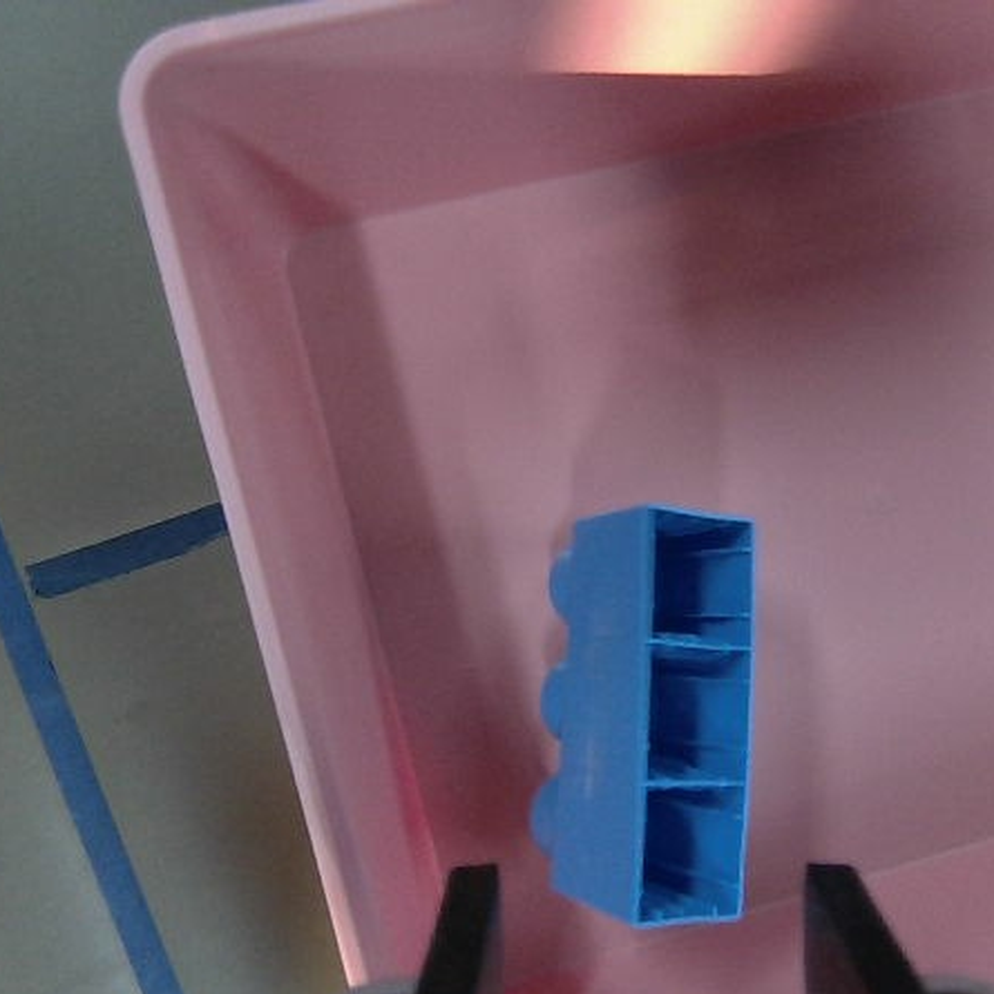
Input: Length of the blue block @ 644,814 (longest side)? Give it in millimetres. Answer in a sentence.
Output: At full length, the blue block @ 644,814 measures close to 98 millimetres.
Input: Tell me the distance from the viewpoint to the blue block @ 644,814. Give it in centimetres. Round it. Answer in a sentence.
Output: The camera sees the blue block @ 644,814 at a depth of 24 centimetres.
